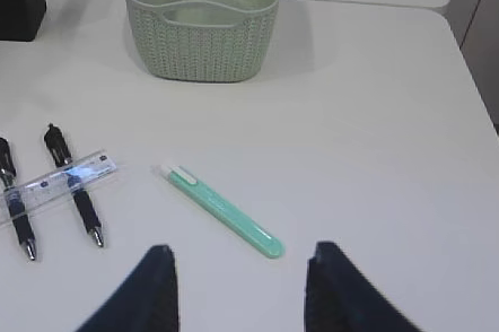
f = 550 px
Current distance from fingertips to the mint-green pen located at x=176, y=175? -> ~34.9 cm
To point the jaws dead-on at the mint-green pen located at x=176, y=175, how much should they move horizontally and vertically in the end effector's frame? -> 4.7 cm left; 14.4 cm down
